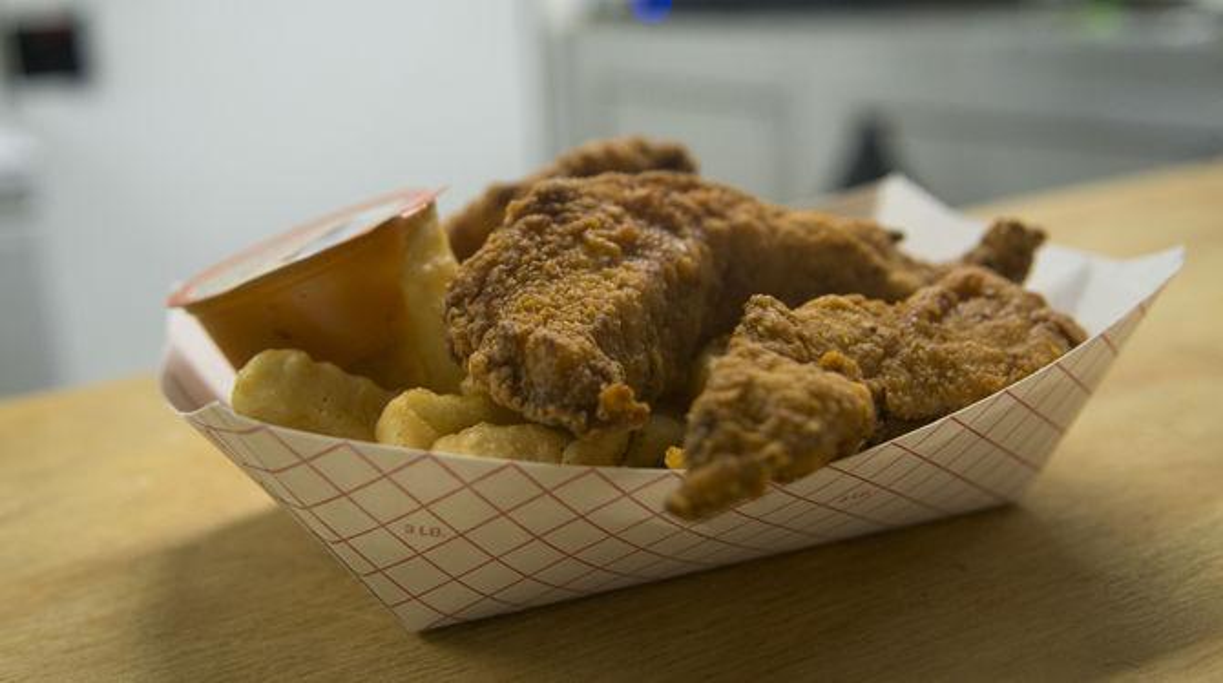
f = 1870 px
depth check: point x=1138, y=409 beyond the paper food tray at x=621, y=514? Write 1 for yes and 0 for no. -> 1
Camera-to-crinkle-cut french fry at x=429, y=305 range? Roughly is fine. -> The camera is separated from the crinkle-cut french fry at x=429, y=305 by 0.38 meters.
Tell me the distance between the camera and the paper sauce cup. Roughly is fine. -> The depth of the paper sauce cup is 0.37 meters.
